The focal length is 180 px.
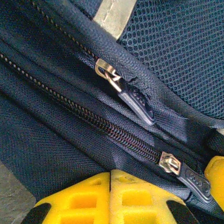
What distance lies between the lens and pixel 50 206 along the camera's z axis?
61 millimetres

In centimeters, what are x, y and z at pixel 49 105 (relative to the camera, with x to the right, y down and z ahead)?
(-2.7, -0.3, 8.0)

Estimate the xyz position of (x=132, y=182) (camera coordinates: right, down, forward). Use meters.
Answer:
(0.009, 0.029, 0.076)

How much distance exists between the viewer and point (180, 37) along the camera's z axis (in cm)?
7.2

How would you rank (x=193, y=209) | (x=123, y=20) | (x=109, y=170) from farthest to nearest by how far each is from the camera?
(x=193, y=209) → (x=109, y=170) → (x=123, y=20)

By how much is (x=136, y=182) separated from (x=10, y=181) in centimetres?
6.1

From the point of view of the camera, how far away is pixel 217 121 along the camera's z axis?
0.084m

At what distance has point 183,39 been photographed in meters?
0.072

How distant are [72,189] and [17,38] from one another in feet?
0.211

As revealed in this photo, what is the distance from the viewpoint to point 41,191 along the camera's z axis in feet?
0.254

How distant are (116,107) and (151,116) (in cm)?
1.7

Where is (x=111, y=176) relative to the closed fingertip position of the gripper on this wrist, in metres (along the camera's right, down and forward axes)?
(-0.001, -0.006, -0.010)

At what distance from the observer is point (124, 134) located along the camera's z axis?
0.289 feet

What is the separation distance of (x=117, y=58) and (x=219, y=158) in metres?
0.082

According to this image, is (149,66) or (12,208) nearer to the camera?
(149,66)

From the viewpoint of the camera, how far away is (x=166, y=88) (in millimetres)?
71

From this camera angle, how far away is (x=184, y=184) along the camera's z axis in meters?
0.104

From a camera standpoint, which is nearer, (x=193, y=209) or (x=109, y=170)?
(x=109, y=170)

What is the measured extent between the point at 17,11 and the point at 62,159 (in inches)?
2.49

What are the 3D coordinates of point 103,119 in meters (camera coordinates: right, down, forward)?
(-0.004, 0.003, 0.085)

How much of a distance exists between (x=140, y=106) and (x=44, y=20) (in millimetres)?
52

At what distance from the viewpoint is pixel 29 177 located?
0.250 feet

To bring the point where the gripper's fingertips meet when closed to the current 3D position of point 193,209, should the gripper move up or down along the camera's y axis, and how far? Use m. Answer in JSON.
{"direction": "down", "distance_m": 0.023}

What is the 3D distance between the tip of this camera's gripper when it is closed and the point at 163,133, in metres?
0.037

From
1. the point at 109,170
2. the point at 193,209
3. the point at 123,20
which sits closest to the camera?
the point at 123,20

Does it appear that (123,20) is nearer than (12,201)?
Yes

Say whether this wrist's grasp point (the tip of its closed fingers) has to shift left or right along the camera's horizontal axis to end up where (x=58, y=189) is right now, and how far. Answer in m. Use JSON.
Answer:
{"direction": "left", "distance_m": 0.024}
